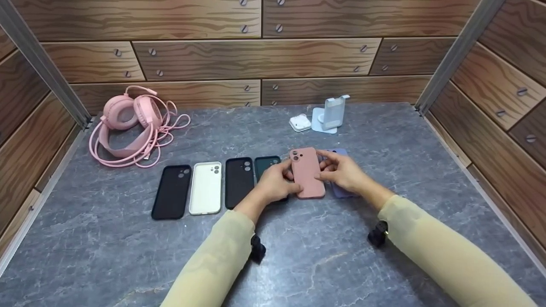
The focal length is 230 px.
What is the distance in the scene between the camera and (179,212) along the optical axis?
1.787ft

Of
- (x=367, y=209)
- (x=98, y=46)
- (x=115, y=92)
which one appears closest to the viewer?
(x=367, y=209)

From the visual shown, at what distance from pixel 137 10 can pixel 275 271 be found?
687 millimetres

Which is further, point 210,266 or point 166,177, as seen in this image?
point 166,177

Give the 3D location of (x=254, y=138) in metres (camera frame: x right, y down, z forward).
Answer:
(-0.029, -0.030, 0.713)

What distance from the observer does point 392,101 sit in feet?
2.790

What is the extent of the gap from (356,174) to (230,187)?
308 millimetres

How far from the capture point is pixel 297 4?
1.931 ft

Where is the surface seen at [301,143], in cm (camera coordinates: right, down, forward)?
(11.2, -1.5, 70.2)

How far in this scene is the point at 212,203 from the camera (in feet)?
1.833

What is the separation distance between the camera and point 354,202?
579 mm

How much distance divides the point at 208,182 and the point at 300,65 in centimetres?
44.5

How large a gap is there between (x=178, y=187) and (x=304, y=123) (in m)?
0.421

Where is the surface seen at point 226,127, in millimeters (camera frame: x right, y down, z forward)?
(-121, -69, 742)

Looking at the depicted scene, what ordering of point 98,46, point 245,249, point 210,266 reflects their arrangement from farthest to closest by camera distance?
point 98,46, point 245,249, point 210,266

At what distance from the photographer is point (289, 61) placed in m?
0.704

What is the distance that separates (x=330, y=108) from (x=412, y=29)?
1.037ft

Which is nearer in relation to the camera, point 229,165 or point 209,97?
point 229,165

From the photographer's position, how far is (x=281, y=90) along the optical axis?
776 mm

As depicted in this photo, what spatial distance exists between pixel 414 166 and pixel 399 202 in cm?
27.4

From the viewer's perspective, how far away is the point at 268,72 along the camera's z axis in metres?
0.726

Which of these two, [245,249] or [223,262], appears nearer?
[223,262]

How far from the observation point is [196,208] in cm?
55.1
